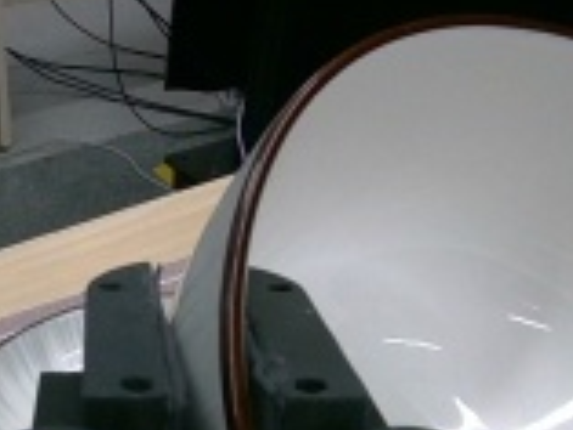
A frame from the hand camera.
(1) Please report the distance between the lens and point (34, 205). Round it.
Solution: ~1.56 meters
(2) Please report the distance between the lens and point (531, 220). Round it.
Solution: ~0.19 meters
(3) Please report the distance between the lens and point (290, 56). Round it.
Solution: ~1.55 meters
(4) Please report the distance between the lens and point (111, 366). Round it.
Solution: ~0.08 meters
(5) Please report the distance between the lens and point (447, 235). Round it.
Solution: ~0.19 meters
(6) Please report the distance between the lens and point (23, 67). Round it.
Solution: ~2.07 meters
